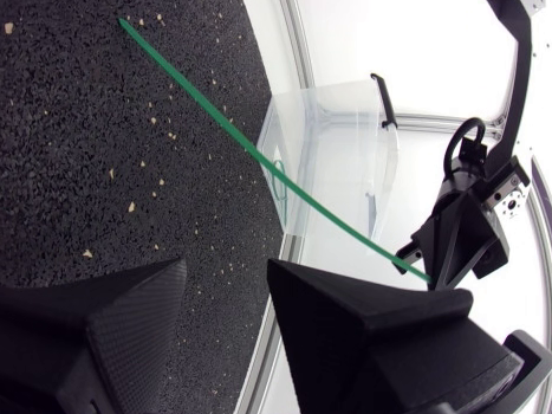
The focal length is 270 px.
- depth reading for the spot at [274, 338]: 489 millimeters.
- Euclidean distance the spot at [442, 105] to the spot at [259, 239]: 785 millimeters.
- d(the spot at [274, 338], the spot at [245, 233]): 282 millimeters.
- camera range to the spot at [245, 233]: 329 millimeters.
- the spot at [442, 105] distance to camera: 732 millimeters.
